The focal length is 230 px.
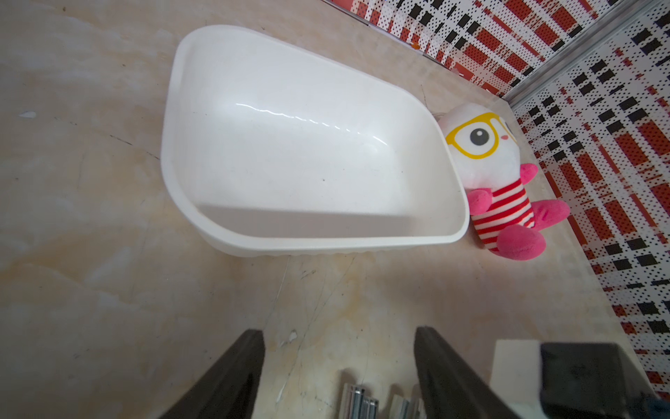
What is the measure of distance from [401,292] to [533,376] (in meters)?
0.138

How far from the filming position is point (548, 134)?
0.621 m

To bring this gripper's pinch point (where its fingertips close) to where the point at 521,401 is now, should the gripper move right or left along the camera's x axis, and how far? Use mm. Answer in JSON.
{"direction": "right", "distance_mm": 74}

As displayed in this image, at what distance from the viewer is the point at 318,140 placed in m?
0.255

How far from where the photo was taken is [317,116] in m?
0.257

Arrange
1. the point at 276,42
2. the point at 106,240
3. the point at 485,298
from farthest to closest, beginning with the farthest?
the point at 485,298, the point at 276,42, the point at 106,240

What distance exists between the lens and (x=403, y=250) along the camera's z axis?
257 mm

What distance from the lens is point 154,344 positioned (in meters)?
0.139

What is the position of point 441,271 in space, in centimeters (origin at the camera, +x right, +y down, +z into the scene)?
(11.9, 7.0, 27.2)

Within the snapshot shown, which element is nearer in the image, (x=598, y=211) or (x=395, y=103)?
(x=395, y=103)

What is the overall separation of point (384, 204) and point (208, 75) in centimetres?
19.7

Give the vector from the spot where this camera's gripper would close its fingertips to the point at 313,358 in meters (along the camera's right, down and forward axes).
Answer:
(-0.018, 0.055, 0.079)

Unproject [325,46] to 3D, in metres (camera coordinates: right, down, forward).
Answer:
(-0.018, -0.219, 0.343)

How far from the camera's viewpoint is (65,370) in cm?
12.0

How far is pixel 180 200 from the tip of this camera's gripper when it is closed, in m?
0.094

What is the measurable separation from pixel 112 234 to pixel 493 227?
0.363 m

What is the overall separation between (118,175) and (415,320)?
0.878 ft

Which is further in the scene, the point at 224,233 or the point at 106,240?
the point at 106,240

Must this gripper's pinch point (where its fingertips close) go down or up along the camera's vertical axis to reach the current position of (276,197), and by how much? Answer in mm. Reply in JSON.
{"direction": "up", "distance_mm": 59}

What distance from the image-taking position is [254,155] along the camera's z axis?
21.3 cm

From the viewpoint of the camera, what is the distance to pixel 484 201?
27.3 cm

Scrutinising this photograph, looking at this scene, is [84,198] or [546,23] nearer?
[84,198]

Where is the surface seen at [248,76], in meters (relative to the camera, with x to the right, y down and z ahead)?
(-0.077, -0.105, 0.203)

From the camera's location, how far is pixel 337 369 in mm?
179

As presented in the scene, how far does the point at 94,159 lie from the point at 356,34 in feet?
1.304

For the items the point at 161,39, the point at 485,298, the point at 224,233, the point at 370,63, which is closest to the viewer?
the point at 224,233

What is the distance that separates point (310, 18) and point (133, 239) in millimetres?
361
